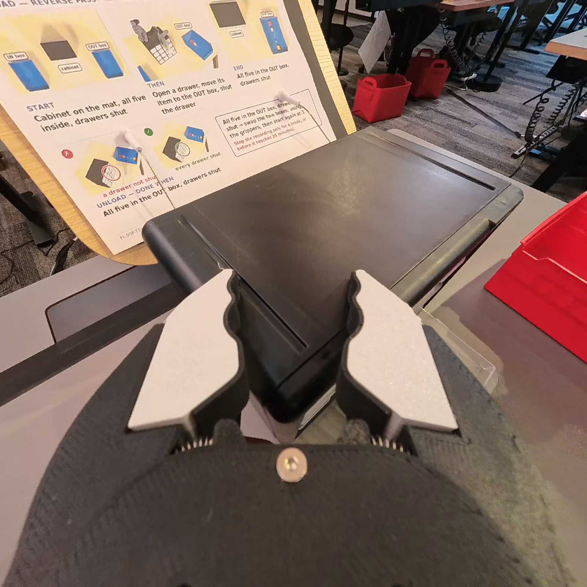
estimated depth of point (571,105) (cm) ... 198.7
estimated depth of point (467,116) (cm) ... 254.6
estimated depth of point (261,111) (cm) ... 26.6
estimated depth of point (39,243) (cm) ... 130.8
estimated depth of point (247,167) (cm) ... 25.9
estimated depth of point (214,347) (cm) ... 8.0
